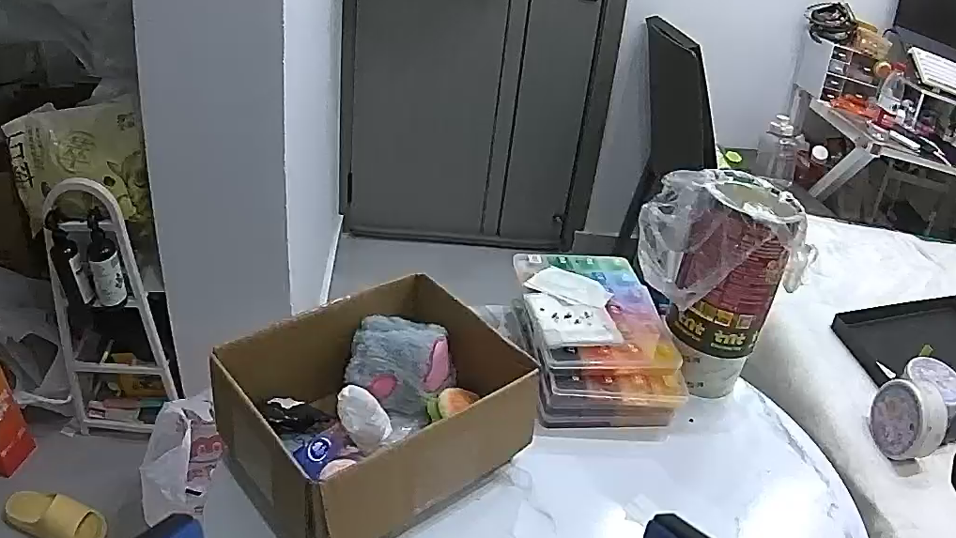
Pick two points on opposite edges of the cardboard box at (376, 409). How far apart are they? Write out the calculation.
Actual size ≈ 18.7 cm
Opposite edges: (315, 310), (439, 511)
Apparent size = √((439 − 315)² + (511 − 310)²) = 236 px
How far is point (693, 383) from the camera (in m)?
0.658
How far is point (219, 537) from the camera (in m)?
0.493
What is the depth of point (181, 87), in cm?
101.7
